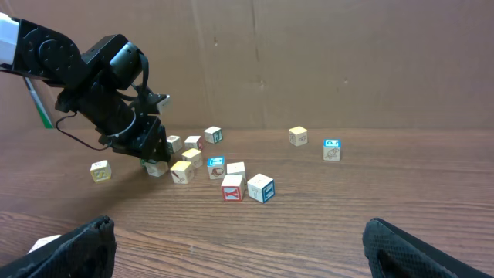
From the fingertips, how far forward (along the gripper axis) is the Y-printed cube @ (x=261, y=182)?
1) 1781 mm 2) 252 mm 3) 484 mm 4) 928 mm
2

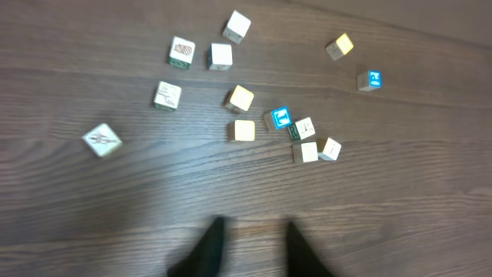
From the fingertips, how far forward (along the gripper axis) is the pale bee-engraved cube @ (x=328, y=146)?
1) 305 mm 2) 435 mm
1

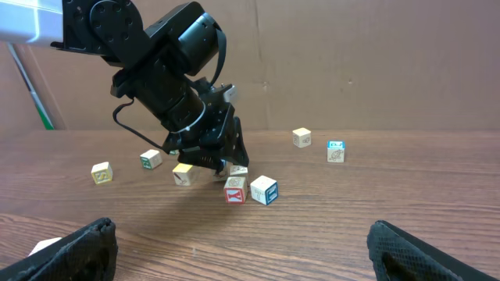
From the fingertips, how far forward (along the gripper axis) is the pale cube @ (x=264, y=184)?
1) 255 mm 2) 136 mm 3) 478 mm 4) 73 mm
1

